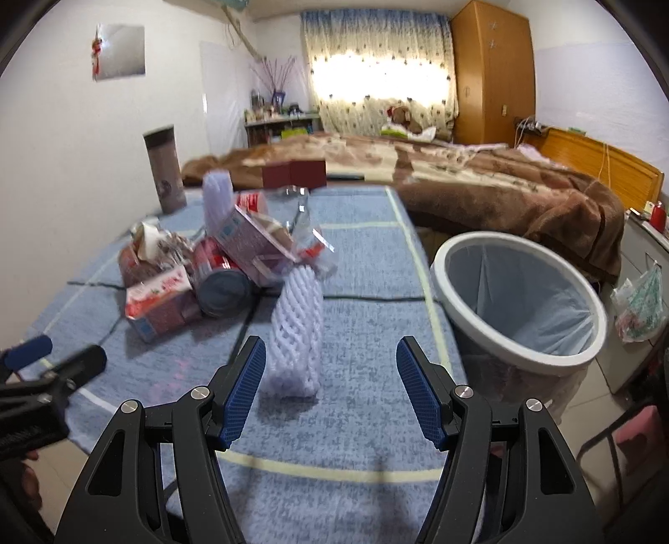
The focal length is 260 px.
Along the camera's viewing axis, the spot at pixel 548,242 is 57.7 cm out.
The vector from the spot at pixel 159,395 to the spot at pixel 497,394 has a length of 28.3 cm.
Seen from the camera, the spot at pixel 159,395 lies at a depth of 14.8 cm.
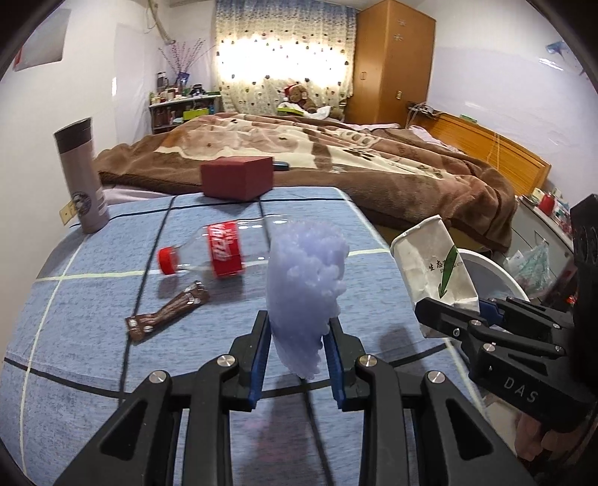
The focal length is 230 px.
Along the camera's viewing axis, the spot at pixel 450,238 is 14.4 cm out.
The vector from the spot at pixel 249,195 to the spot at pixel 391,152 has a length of 94.7 cm.
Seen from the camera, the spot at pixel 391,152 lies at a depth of 99.7 cm.
